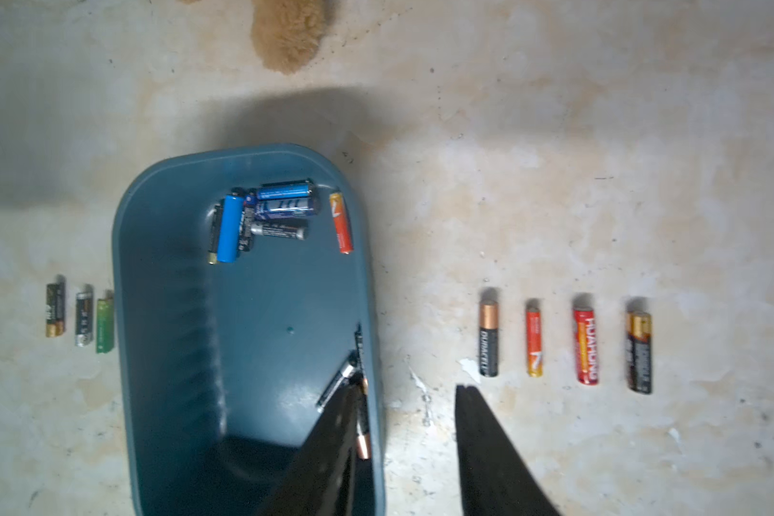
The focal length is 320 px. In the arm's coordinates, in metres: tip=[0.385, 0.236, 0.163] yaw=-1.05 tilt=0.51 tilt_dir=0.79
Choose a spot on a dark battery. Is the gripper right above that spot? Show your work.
Dark battery: pixel (639, 370)
Spot straight below the gripper: (427, 303)
Offset right in the image ≈ 0.139 m
Offset up in the image ≈ -0.036 m
Image right, in the arm's axes = (cos(yaw), sin(yaw)) = (cos(-1.05), sin(-1.05)) = (0.498, -0.867)
Image up, in the arm's axes = (-sin(yaw), cos(yaw)) = (0.867, 0.498)
Move = offset right × image right + offset up × image up = 0.139 × (0.498, -0.867) + (-0.036) × (0.867, 0.498) = (0.038, -0.138) m
New position = tip + move = (0.385, 0.236) + (0.038, -0.138) = (0.423, 0.098) m
Length of the move = √(0.038² + (-0.138)²) = 0.143 m
Lined up (within 0.02 m)? 0.143 ≥ 0.02, so no
